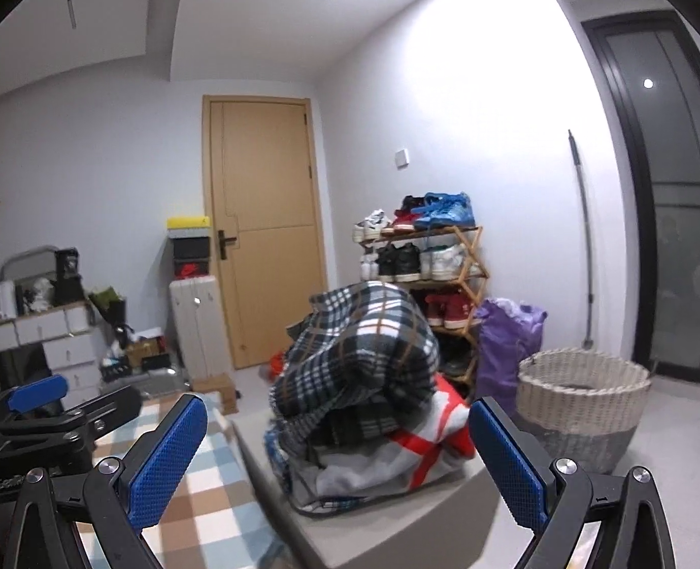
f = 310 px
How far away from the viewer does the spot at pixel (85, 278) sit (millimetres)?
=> around 1520 millimetres
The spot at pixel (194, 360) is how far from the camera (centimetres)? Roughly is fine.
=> around 155 centimetres
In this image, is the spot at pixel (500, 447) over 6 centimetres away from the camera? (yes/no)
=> yes
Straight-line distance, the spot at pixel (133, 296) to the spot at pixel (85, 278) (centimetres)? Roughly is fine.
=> around 39 centimetres
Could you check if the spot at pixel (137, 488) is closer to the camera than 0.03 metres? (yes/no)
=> no
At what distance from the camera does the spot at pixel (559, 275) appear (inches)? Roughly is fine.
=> around 40 inches
